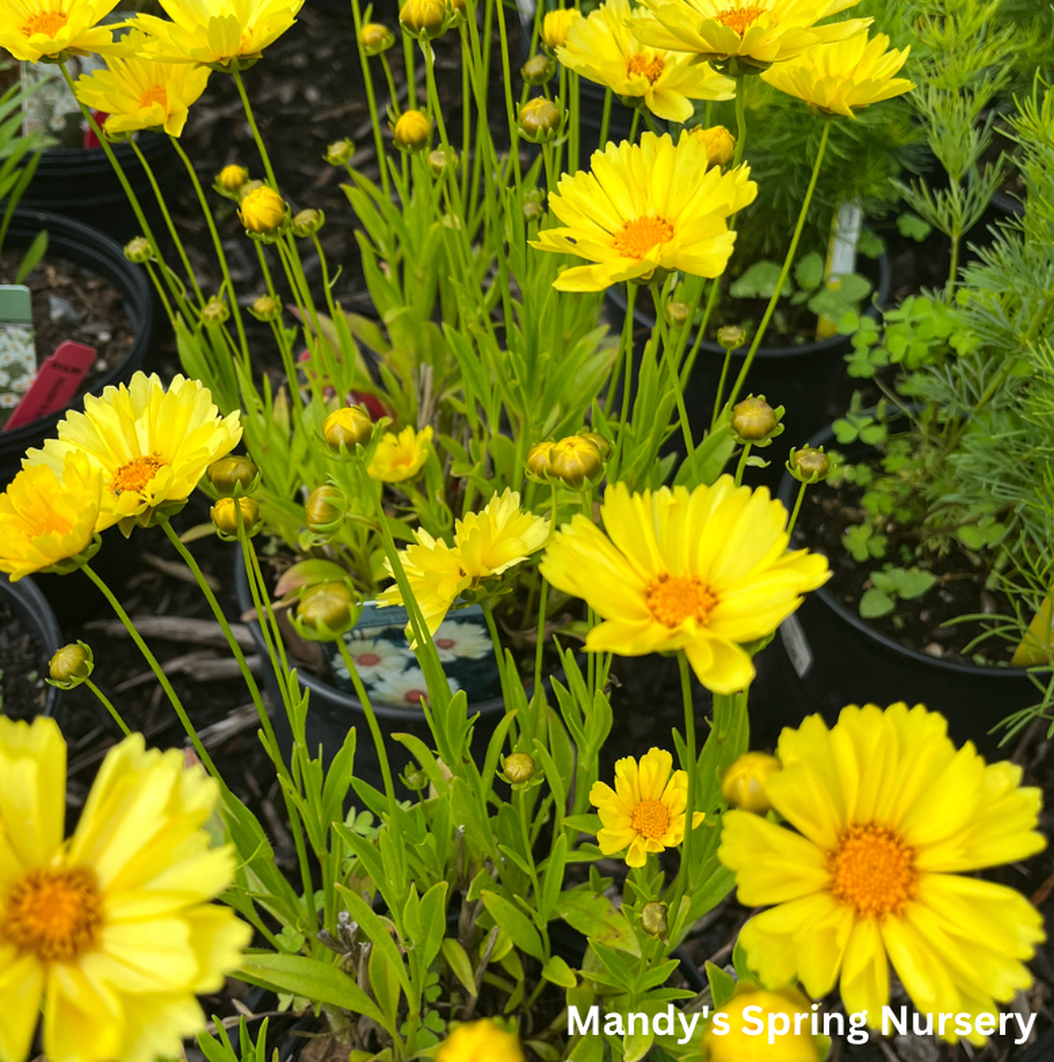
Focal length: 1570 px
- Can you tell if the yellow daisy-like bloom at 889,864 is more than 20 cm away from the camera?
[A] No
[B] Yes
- B
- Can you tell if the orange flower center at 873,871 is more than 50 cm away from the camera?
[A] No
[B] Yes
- A
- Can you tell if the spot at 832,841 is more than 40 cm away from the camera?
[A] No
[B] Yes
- A
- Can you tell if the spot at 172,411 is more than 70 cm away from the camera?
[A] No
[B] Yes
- A
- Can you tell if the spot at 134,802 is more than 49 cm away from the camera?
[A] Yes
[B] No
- B
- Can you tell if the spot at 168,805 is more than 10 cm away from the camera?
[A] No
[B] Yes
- B
